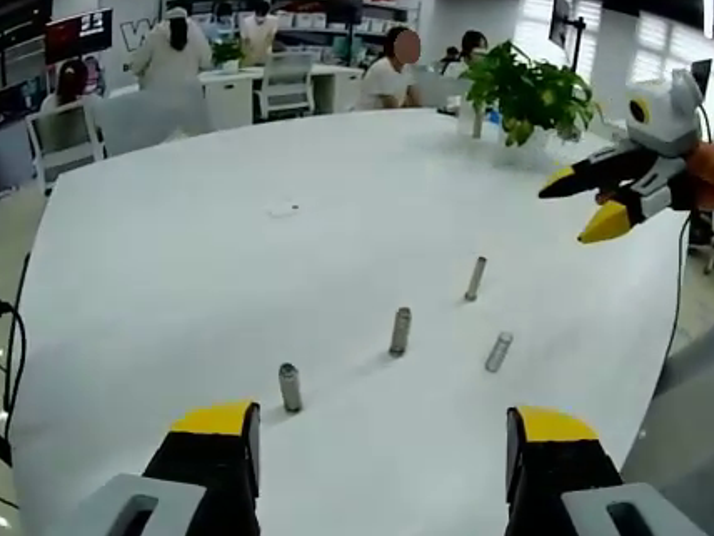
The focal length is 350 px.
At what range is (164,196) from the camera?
61.5cm

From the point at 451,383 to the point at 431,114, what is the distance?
131.2 centimetres

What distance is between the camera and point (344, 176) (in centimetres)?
71.5

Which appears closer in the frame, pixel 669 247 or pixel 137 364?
pixel 137 364

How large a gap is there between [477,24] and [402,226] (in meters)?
6.893

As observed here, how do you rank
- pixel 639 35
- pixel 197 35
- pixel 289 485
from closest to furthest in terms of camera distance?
1. pixel 289 485
2. pixel 197 35
3. pixel 639 35

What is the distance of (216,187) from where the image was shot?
651mm

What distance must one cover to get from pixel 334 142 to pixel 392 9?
6.106 m

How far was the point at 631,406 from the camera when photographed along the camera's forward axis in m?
0.273

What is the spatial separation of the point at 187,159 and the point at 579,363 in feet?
2.958

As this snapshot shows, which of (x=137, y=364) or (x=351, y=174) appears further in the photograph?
(x=351, y=174)

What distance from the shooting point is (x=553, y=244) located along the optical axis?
53.7 cm

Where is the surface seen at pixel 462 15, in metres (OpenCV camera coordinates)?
(1.980, -4.954, 5.413)

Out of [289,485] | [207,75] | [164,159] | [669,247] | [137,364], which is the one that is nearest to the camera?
[289,485]

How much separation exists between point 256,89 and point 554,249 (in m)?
2.973

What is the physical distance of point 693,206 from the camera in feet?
0.761

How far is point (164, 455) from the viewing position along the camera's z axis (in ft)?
0.232

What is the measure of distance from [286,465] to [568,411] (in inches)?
10.41

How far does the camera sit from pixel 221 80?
244.4 cm

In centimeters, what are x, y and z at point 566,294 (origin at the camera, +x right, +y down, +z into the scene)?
(28.9, 4.1, 42.8)

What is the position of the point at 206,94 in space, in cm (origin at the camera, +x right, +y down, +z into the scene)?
(-126.6, -138.1, 244.2)

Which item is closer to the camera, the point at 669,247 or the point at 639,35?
the point at 669,247

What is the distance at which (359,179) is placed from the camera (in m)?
0.708
